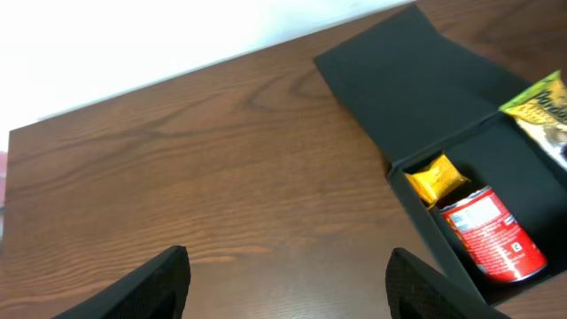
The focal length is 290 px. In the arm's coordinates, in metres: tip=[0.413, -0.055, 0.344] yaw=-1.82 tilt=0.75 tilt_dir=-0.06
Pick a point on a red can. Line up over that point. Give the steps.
Red can: at (508, 258)
Where the gripper would land: (326, 246)
Offset right in the image ≈ 0.207 m
Offset up in the image ≈ -0.011 m
Image right, in the arm's axes = (cos(yaw), sin(yaw)) = (cos(-1.82), sin(-1.82)) = (-0.247, -0.969)
Image up, in the arm's axes = (-sin(yaw), cos(yaw)) = (0.969, -0.247)
Move = offset right * image right + offset up * image up = 0.207 * (-0.247, -0.969) + (-0.011) * (0.969, -0.247) = (-0.062, -0.198) m
New position = tip + move = (0.413, -0.055) + (-0.062, -0.198) = (0.351, -0.253) m
Length of the move = sqrt((-0.062)^2 + (-0.198)^2) = 0.207 m
Lined up before moving (within 0.02 m)? 0.207 >= 0.02, so no
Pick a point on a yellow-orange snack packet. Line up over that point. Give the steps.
Yellow-orange snack packet: at (439, 178)
Where the gripper would land: (326, 246)
Offset right in the image ≈ 0.159 m
Offset up in the image ≈ 0.090 m
Image right, in the arm's axes = (cos(yaw), sin(yaw)) = (cos(-1.82), sin(-1.82)) = (-0.247, -0.969)
Image up, in the arm's axes = (-sin(yaw), cos(yaw)) = (0.969, -0.247)
Move = offset right * image right + offset up * image up = 0.159 * (-0.247, -0.969) + 0.090 * (0.969, -0.247) = (0.048, -0.176) m
New position = tip + move = (0.413, -0.055) + (0.048, -0.176) = (0.461, -0.231) m
Length of the move = sqrt(0.048^2 + (-0.176)^2) = 0.182 m
Lined up before moving (within 0.02 m)? 0.182 >= 0.02, so no
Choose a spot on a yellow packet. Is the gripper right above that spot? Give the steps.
Yellow packet: at (536, 107)
Where the gripper would land: (326, 246)
Offset right in the image ≈ 0.239 m
Offset up in the image ≈ 0.148 m
Image right, in the arm's axes = (cos(yaw), sin(yaw)) = (cos(-1.82), sin(-1.82)) = (-0.247, -0.969)
Image up, in the arm's axes = (-sin(yaw), cos(yaw)) = (0.969, -0.247)
Move = offset right * image right + offset up * image up = 0.239 * (-0.247, -0.969) + 0.148 * (0.969, -0.247) = (0.084, -0.268) m
New position = tip + move = (0.413, -0.055) + (0.084, -0.268) = (0.497, -0.323) m
Length of the move = sqrt(0.084^2 + (-0.268)^2) = 0.281 m
Lined up (within 0.02 m)? 0.281 >= 0.02, so no
